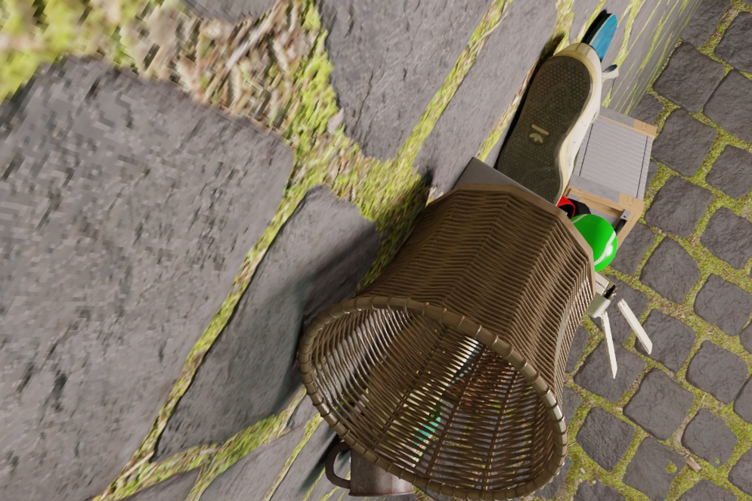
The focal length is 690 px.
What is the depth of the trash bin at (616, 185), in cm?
137.3
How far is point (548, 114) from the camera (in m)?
0.81
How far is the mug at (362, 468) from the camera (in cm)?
96.2
